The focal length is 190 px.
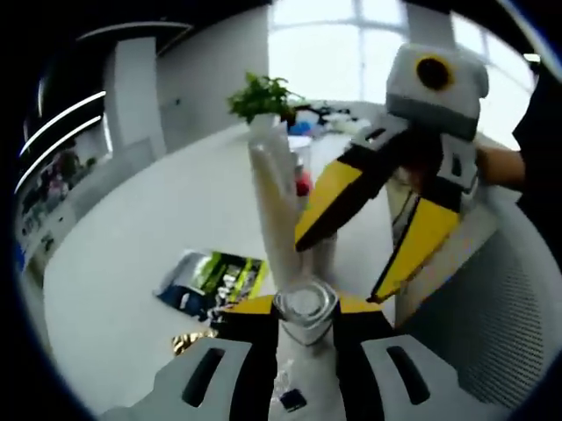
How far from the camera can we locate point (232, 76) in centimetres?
189.6

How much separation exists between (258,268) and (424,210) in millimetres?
224

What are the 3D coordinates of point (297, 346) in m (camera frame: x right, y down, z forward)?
(-0.002, 0.137, 0.160)

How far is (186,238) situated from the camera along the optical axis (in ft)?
0.983

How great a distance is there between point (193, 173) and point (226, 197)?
10.63 inches

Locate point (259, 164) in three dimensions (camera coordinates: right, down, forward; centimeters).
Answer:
(-2.1, -2.7, 9.5)

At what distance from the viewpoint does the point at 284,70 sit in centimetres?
181.2

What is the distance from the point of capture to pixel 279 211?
12.0 cm

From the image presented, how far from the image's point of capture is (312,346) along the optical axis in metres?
0.159

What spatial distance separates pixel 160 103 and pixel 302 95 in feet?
8.015

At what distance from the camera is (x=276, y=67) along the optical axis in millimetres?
1795

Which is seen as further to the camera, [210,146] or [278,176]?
[210,146]

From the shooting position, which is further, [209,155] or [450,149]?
[209,155]

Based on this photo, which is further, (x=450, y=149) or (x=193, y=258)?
(x=193, y=258)

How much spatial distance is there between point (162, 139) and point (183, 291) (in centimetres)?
296.3

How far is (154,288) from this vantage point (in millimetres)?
206

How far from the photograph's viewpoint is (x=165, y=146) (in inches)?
86.81

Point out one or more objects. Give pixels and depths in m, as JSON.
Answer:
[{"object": "potted plant", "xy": [257, 95], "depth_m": 0.817}]
